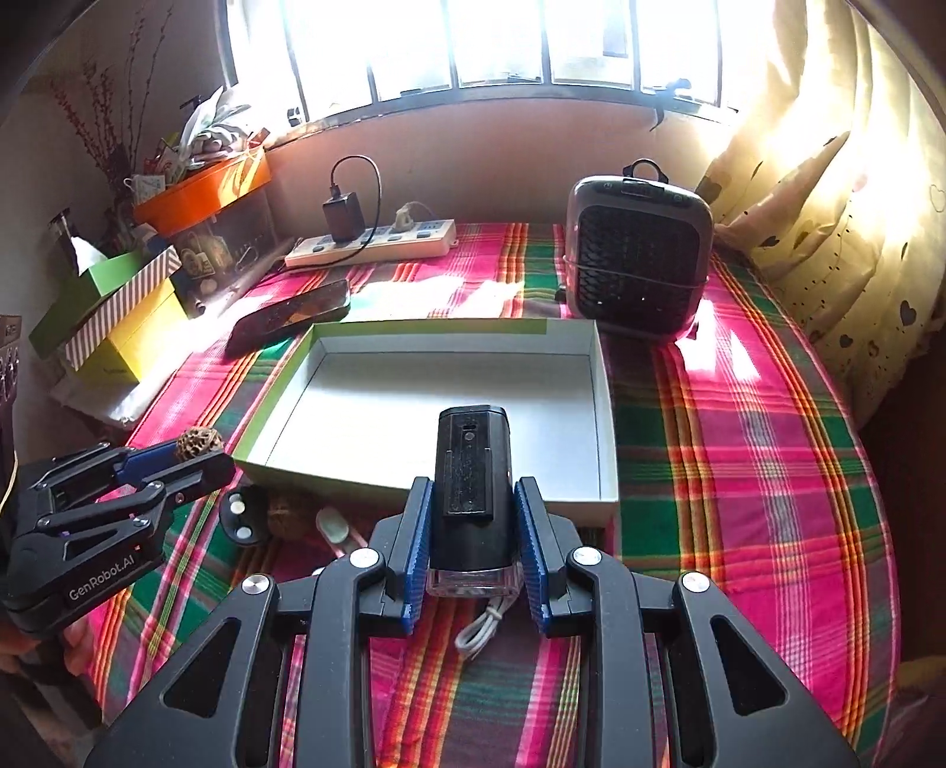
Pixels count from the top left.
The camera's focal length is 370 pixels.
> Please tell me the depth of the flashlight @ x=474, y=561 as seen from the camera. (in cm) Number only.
10
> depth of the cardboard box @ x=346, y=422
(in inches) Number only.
10
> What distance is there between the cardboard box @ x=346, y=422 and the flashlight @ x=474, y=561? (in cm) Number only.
19
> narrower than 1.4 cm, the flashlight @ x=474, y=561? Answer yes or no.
no
